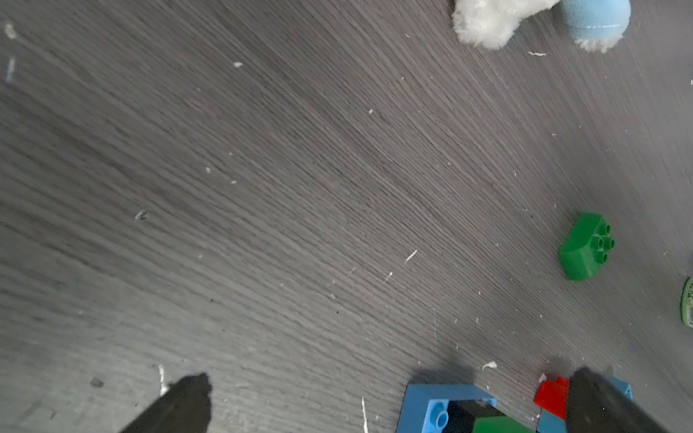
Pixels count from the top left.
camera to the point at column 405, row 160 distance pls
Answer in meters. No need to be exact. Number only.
0.22

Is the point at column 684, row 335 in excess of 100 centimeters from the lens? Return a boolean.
False

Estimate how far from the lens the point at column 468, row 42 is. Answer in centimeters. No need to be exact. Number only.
22

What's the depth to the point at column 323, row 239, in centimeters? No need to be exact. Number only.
20

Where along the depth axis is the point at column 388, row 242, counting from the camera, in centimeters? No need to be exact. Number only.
22

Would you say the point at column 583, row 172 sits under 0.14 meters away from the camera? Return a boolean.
False

